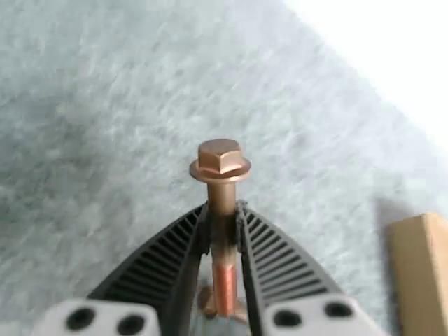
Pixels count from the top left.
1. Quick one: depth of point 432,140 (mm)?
474 mm
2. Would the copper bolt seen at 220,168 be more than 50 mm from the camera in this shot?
Yes
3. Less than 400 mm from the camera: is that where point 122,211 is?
Yes
